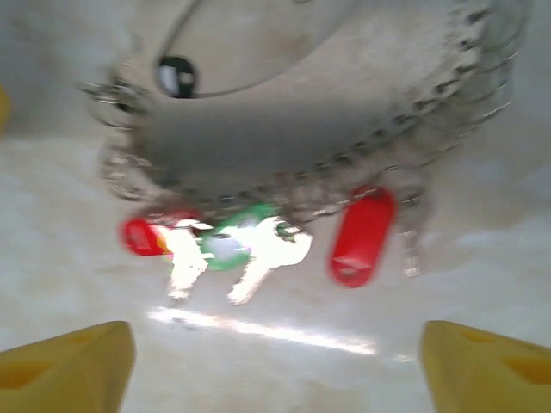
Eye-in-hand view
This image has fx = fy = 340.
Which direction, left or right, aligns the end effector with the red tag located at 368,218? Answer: Right, I think.
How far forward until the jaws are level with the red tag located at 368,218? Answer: 6.3 centimeters ahead.
